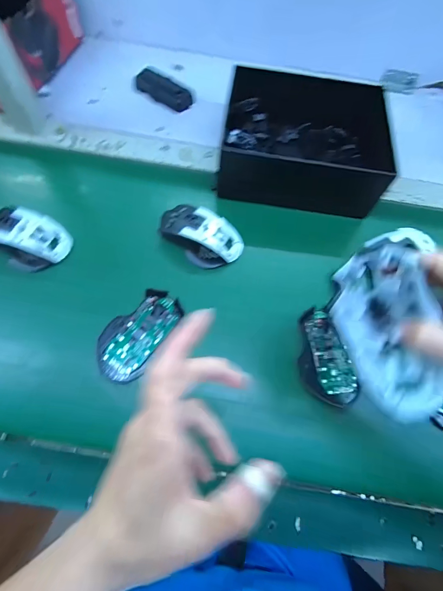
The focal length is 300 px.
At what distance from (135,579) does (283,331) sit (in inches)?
15.01

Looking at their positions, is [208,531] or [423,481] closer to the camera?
[208,531]

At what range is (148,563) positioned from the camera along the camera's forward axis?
0.154 m

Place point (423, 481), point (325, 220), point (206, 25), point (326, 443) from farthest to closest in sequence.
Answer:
point (206, 25)
point (325, 220)
point (326, 443)
point (423, 481)

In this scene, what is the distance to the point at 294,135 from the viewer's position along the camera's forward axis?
1.646 ft

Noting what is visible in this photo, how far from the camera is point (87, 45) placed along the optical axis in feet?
1.867

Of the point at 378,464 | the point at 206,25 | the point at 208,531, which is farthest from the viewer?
the point at 206,25

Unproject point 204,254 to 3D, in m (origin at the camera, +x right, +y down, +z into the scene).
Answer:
(-0.022, -0.054, 0.399)

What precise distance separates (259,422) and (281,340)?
0.135 m

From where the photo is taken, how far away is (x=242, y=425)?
48.5 cm

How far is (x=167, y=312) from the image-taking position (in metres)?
0.368

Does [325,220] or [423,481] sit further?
[325,220]

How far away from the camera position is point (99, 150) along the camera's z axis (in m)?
0.483

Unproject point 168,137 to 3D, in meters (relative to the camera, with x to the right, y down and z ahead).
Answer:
(-0.087, -0.258, 0.498)

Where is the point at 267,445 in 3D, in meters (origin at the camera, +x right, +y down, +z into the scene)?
(0.071, 0.233, 0.472)

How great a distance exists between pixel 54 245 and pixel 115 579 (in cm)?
36.2

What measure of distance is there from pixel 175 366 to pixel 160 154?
41.3cm

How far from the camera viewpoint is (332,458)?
1.432 ft

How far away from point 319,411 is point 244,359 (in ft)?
0.451

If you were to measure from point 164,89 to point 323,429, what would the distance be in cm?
61.1

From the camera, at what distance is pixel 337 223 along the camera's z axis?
1.617ft

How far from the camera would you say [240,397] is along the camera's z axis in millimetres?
495

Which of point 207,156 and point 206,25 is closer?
point 207,156
